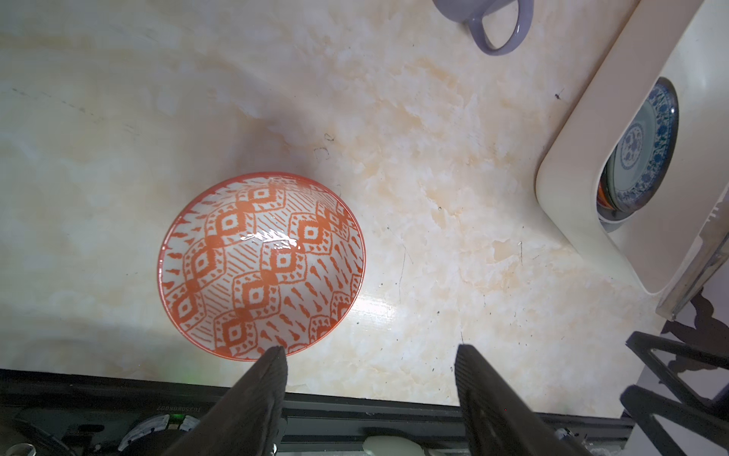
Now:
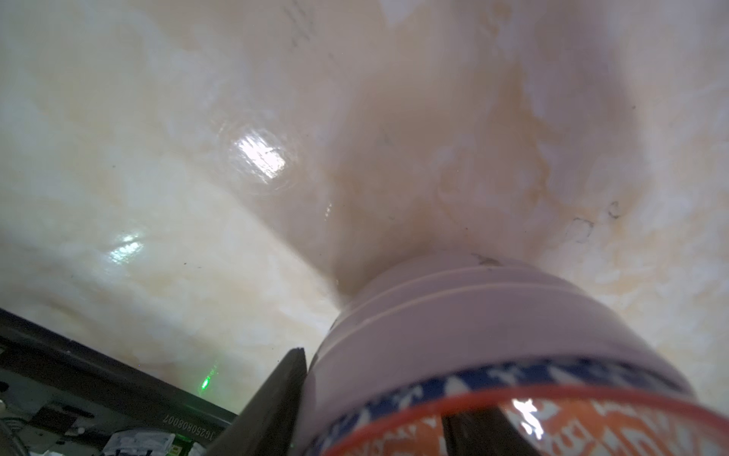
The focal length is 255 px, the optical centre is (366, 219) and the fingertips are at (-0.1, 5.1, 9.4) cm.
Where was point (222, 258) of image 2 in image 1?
[146, 260]
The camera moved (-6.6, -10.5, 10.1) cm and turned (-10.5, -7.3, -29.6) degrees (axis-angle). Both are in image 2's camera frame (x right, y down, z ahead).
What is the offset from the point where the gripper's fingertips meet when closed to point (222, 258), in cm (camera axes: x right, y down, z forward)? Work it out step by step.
In image 1: (146, 260)
Lens distortion: small
Corrected for the turn = (146, 260) rotated by (10.5, 7.3, 29.6) degrees = (211, 115)
Shift in y = 115 − 258 = -143 px
Pixels from centre = 115 − 219 = -104 px
Depth = (focal length × move down − pixels from centre × move ahead) ÷ shift = (255 × (-10.5) − (-104) × 10.1) ÷ (-143) = (-2677.5 − (-1050.4)) ÷ (-143) = -1627.1 ÷ (-143) = 11.4 cm
Right of the camera ≈ -6.5 cm
Down from the camera ≈ 1.6 cm
From the fingertips = (right, down, depth) − fingertips = (-6.5, 1.6, 11.4) − (-0.1, 5.1, 9.4) = (-6.4, -3.5, 2.0) cm
Is that point where the fingertips would close? no
